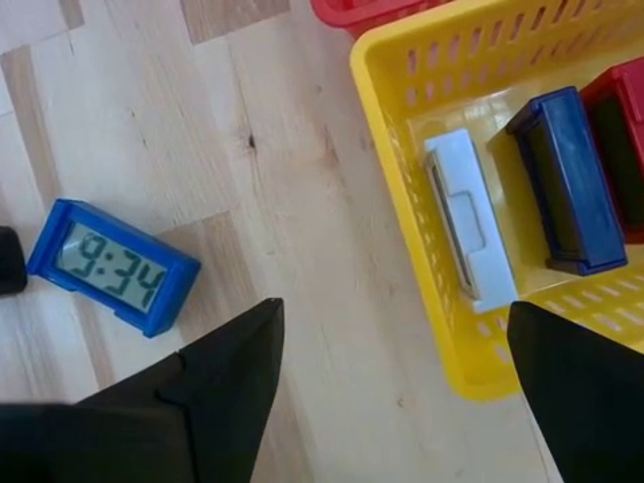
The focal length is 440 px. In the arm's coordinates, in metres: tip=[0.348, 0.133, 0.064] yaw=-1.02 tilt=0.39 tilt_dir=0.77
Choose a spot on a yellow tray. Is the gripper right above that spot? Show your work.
Yellow tray: pixel (464, 369)
Spot straight below the gripper: (400, 291)
Gap right in the image ≈ 0.019 m
Gap up in the image ≈ -0.019 m
Image right, in the arm's axes = (cos(yaw), sin(yaw)) = (cos(-1.02), sin(-1.02)) = (0.523, -0.852)
Image up, in the arm's axes = (-sin(yaw), cos(yaw)) = (0.852, 0.523)
Move = gap right * image right + gap up * image up = 0.019 * (0.523, -0.852) + (-0.019) * (0.852, 0.523) = (-0.006, -0.026) m
Goal = tip + move = (0.348, 0.133) + (-0.006, -0.026) = (0.342, 0.107) m
Distance to move = sqrt((-0.006)^2 + (-0.026)^2) = 0.027 m
Lined up (within 0.02 m)? 0.027 >= 0.02, so no
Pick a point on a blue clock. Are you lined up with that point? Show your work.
Blue clock: pixel (113, 281)
Spot straight below the gripper: (400, 291)
Gap right in the image ≈ -0.119 m
Gap up in the image ≈ 0.004 m
Image right, in the arm's axes = (cos(yaw), sin(yaw)) = (cos(-1.02), sin(-1.02)) = (0.523, -0.852)
Image up, in the arm's axes = (-sin(yaw), cos(yaw)) = (0.852, 0.523)
Move = gap right * image right + gap up * image up = -0.119 * (0.523, -0.852) + 0.004 * (0.852, 0.523) = (-0.059, 0.103) m
Goal = tip + move = (0.348, 0.133) + (-0.059, 0.103) = (0.289, 0.236) m
Distance to move = sqrt((-0.059)^2 + 0.103^2) = 0.119 m
Lined up (within 0.02 m)? 0.119 >= 0.02, so no
